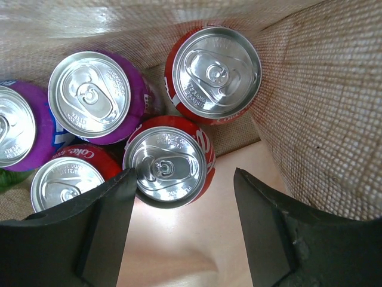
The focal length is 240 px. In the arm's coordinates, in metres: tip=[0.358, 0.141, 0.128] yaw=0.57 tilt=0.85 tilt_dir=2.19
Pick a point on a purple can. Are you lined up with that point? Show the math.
Purple can: at (90, 96)
Spot straight below the gripper: (184, 174)
Error right in the image ~ -0.059 m
Error up in the image ~ 0.049 m
Image right, in the arm's axes = (cos(yaw), sin(yaw)) = (cos(0.57), sin(0.57)) = (0.842, 0.540)
Image up, in the arm's axes = (-sin(yaw), cos(yaw)) = (-0.540, 0.842)
Move = error right * image right + error up * image up = -0.059 * (0.842, 0.540) + 0.049 * (-0.540, 0.842) = (-0.076, 0.009) m
Target = tip + move = (0.358, 0.141) + (-0.076, 0.009) = (0.282, 0.150) m
Length of the move = sqrt((-0.076)**2 + 0.009**2) = 0.077 m
Lined up (within 0.02 m)? 0.077 >= 0.02, so no
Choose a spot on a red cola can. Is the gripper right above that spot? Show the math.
Red cola can: at (168, 169)
Spot straight below the gripper: (184, 174)
Error right in the image ~ -0.009 m
Error up in the image ~ 0.004 m
Image right, in the arm's axes = (cos(yaw), sin(yaw)) = (cos(0.57), sin(0.57)) = (0.842, 0.540)
Image up, in the arm's axes = (-sin(yaw), cos(yaw)) = (-0.540, 0.842)
Move = error right * image right + error up * image up = -0.009 * (0.842, 0.540) + 0.004 * (-0.540, 0.842) = (-0.010, -0.001) m
Target = tip + move = (0.358, 0.141) + (-0.010, -0.001) = (0.348, 0.140) m
Length of the move = sqrt((-0.010)**2 + (-0.001)**2) = 0.010 m
Lined up (within 0.02 m)? 0.010 < 0.02, so yes
